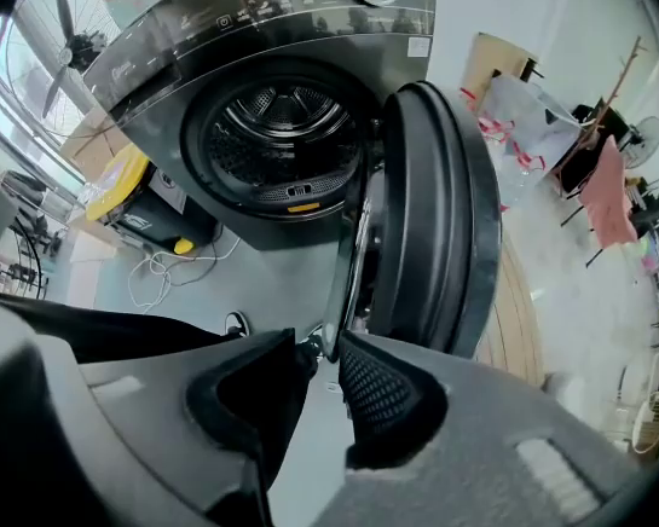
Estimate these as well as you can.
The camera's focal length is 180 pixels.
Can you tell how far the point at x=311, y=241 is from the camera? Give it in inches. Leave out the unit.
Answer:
30
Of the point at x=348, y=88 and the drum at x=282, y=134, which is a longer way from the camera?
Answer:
drum at x=282, y=134
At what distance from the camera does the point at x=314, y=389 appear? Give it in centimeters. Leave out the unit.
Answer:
65
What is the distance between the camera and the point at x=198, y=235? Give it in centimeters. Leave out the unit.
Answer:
77
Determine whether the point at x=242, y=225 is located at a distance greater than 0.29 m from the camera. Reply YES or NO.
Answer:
YES
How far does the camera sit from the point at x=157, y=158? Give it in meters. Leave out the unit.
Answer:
0.26
